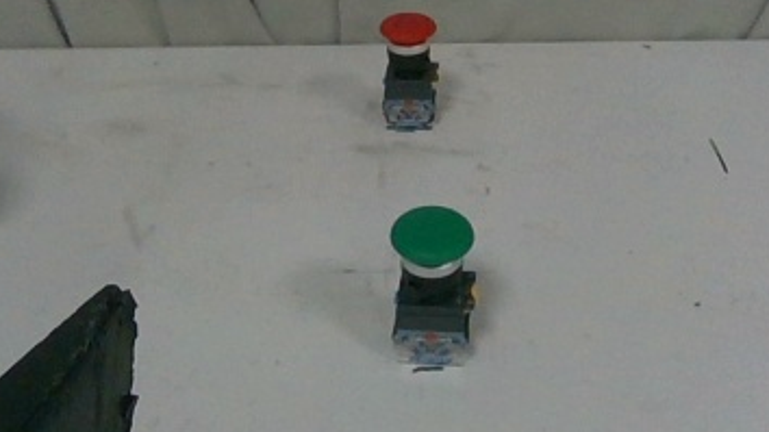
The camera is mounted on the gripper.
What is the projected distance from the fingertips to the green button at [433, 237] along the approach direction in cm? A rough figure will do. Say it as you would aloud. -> twenty-three centimetres
